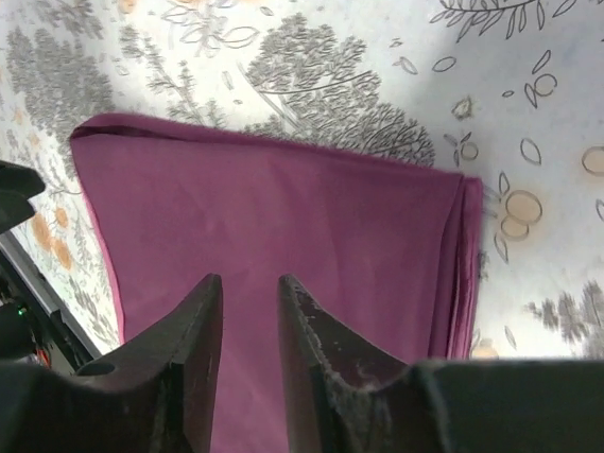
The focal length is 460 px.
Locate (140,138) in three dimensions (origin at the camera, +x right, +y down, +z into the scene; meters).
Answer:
(-0.094, -0.051, 0.258)

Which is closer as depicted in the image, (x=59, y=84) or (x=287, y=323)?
(x=287, y=323)

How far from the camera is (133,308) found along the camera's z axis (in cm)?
32.8

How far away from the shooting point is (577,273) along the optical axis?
151 mm

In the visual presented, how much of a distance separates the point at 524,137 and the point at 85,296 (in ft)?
1.178

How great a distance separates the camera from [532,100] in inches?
5.66

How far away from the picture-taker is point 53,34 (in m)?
0.290

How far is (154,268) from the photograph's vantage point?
29.4cm

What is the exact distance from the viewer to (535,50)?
13.9 cm

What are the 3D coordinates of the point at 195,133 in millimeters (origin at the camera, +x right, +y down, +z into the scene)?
(-55, -48, 234)

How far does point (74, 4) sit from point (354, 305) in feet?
0.799

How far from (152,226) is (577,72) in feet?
0.742

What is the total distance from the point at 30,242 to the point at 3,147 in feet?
0.309

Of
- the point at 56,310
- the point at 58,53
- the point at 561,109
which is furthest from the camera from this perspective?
the point at 56,310

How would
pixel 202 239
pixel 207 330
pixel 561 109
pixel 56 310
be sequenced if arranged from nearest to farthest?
pixel 207 330 < pixel 561 109 < pixel 202 239 < pixel 56 310

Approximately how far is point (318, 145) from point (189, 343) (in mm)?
125

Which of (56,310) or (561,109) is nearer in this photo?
(561,109)

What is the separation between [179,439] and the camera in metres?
0.065

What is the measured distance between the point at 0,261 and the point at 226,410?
1.173 ft

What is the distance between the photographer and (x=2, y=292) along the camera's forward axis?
0.485 metres

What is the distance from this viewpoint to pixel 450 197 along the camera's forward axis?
16.1 centimetres

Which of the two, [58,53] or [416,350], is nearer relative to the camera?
[416,350]

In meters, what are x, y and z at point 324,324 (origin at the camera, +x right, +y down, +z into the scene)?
(0.004, 0.021, 0.098)
